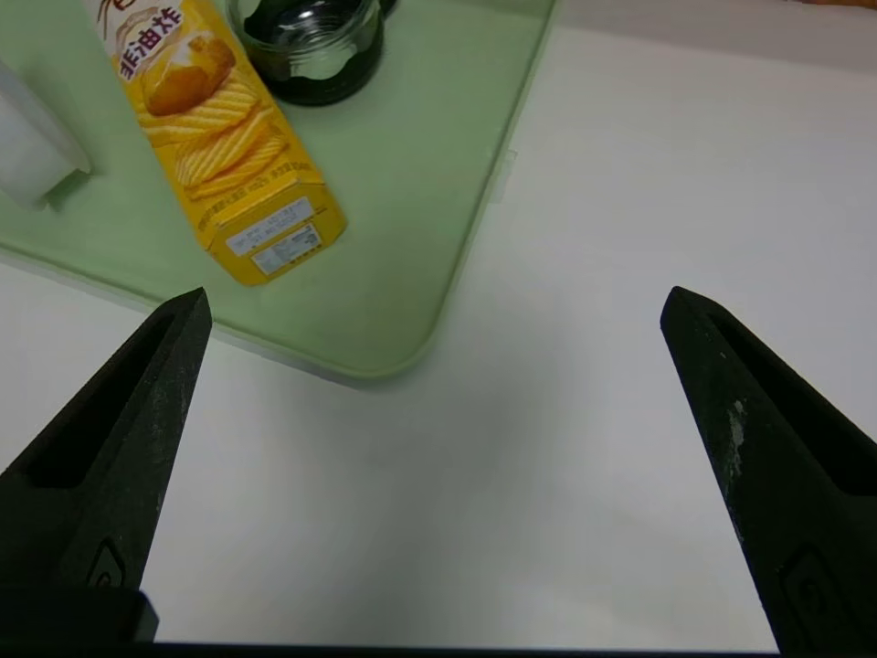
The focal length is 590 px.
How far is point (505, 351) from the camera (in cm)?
27.4
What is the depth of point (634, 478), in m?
0.249
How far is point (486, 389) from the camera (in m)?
0.271
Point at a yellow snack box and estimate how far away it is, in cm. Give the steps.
Pixel: (258, 204)
Edge pixels: (154, 152), (267, 92)
Size in the image = √((267 − 154)² + (152 − 92)²) = 128 px
Physical size ≈ 5.8 cm
Depth = focal length × physical size / size in the image = 590 × 5.8 / 128 = 26.7 cm
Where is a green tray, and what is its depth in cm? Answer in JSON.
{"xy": [404, 144], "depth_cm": 31.3}
